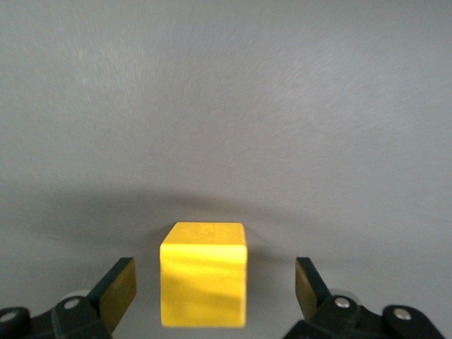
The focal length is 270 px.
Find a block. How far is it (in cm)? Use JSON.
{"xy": [203, 282], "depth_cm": 14.9}
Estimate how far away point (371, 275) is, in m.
0.21
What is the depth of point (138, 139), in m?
0.20
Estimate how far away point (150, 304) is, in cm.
20.5
